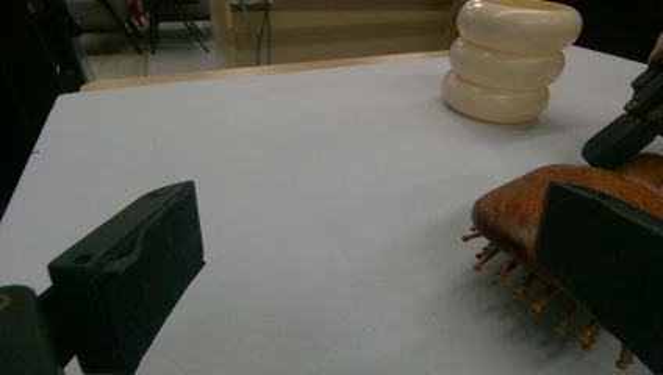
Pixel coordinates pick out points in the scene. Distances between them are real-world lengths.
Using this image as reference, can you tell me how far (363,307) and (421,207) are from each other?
0.087 meters

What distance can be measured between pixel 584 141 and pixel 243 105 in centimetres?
32.3

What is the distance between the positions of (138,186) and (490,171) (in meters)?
0.251

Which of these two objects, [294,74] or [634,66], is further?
[634,66]

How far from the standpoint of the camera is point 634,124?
0.241m

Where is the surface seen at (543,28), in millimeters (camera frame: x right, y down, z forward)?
(171, -129, 272)

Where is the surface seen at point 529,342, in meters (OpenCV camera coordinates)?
(0.085, 0.067, 0.145)

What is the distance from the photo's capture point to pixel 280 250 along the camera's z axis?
18.2 cm

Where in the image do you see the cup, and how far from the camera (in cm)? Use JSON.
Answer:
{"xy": [512, 63], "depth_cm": 29.1}

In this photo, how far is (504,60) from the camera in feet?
0.962

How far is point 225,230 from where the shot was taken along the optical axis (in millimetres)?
193

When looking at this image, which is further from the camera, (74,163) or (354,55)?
(354,55)

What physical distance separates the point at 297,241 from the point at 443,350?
89 millimetres

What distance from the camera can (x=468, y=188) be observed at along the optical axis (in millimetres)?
238

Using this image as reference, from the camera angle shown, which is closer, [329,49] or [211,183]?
[211,183]

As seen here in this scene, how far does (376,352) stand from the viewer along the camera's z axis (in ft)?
0.454

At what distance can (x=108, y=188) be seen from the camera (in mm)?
219

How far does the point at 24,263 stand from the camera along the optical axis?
0.548 ft
